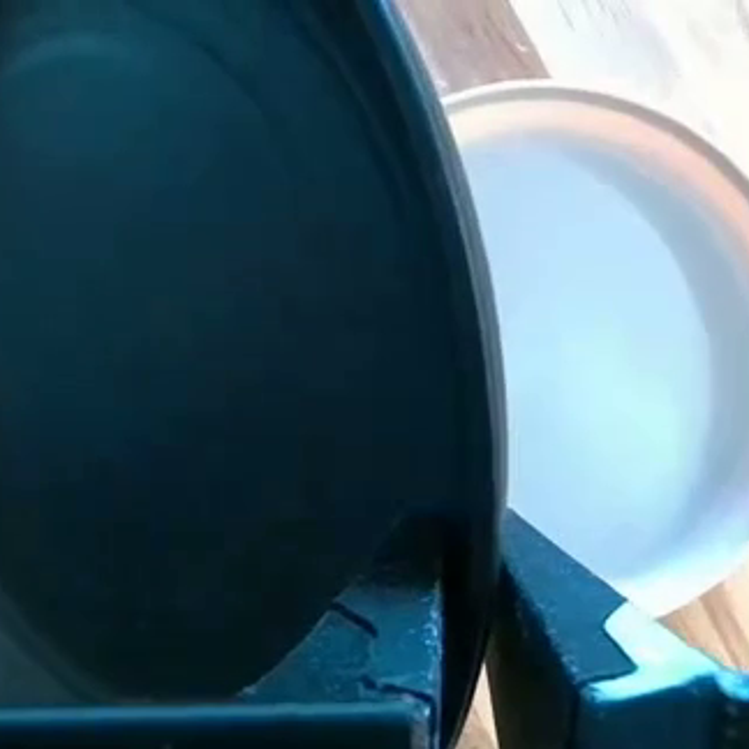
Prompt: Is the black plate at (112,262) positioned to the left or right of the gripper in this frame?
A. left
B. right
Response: A

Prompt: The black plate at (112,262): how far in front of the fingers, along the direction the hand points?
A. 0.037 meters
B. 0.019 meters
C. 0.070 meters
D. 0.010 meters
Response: A

